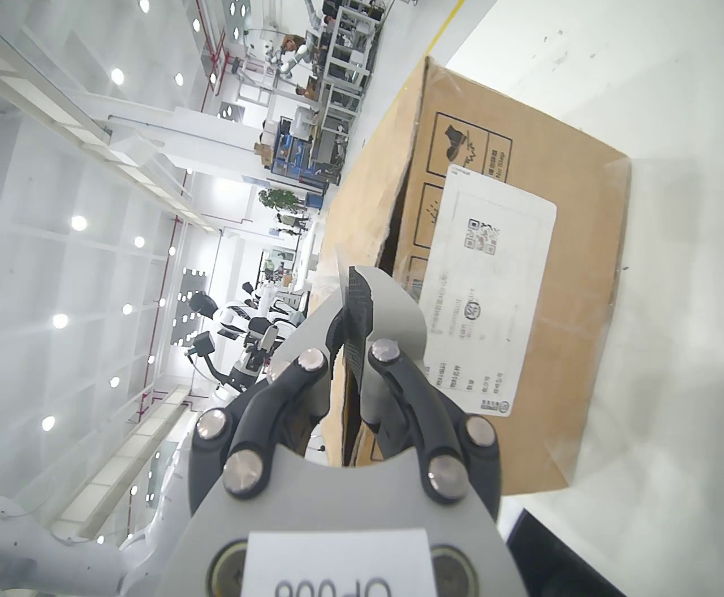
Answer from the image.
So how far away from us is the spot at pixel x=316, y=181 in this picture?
That's 567.6 cm.

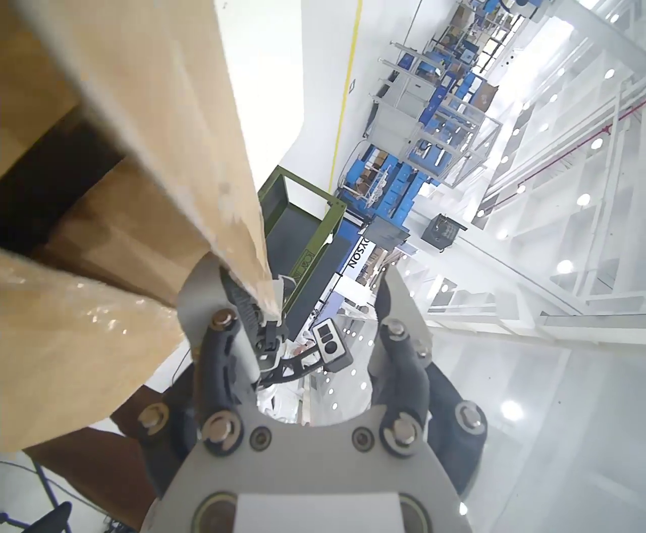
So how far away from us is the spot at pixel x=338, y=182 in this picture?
That's 518.6 cm.

